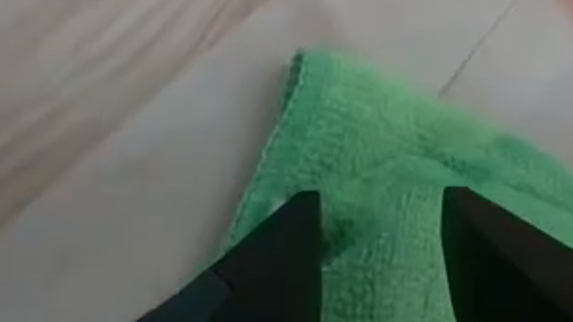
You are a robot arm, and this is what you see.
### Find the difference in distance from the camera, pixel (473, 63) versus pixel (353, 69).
~24 millimetres

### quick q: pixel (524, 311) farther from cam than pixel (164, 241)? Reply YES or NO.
NO

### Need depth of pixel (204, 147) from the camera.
~113 millimetres

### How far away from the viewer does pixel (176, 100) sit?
~110 millimetres

